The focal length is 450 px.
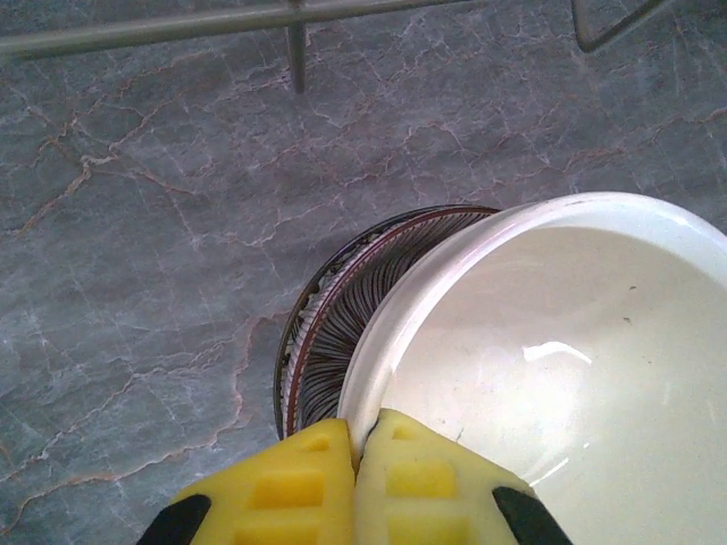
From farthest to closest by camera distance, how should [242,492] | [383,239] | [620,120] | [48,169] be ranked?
[620,120] > [48,169] > [383,239] > [242,492]

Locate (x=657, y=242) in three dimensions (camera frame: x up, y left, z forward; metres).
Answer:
(0.007, -0.071, 0.105)

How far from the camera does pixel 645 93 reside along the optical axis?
0.676ft

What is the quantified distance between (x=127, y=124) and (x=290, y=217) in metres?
0.076

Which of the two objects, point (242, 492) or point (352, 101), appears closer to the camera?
point (242, 492)

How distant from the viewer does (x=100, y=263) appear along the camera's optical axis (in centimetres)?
18.3

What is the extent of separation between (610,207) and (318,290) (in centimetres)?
7.5

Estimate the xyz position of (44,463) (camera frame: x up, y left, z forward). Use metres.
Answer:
(-0.079, 0.130, 0.184)

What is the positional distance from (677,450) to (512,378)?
4.8 cm

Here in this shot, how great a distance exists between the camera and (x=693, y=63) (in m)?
0.208

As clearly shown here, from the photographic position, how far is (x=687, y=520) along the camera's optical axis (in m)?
0.123

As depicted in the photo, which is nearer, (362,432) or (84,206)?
(362,432)

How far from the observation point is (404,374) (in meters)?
0.135

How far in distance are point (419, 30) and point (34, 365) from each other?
216 millimetres

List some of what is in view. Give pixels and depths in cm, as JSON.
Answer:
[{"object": "cream bowl", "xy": [568, 363], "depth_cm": 14.2}]

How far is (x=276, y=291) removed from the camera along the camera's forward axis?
192mm

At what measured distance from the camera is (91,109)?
7.12 inches

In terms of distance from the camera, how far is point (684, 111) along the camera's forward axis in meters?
0.209
